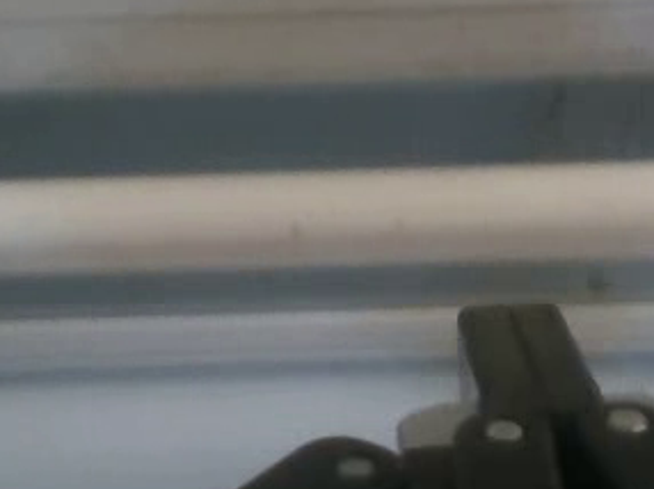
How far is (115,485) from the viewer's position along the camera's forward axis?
0.557 m

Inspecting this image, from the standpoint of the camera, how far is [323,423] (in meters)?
0.566

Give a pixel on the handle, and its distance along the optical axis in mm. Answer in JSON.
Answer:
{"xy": [298, 218], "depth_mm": 298}

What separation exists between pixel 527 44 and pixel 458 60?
16 mm

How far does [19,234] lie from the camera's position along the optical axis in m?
0.292

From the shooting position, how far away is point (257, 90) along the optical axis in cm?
35.8

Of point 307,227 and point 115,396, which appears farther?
point 115,396

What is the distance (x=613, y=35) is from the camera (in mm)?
322

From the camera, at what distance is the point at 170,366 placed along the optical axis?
0.576 metres

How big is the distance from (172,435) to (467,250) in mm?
285

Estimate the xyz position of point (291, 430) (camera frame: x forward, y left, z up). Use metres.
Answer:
(0.565, 0.014, -0.075)

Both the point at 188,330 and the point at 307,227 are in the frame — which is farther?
the point at 188,330

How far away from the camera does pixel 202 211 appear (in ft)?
0.964

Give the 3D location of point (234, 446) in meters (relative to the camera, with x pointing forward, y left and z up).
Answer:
(0.563, 0.037, -0.081)

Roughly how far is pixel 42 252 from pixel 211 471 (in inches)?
10.95

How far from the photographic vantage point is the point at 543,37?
0.322 metres

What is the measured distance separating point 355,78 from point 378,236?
0.051 meters
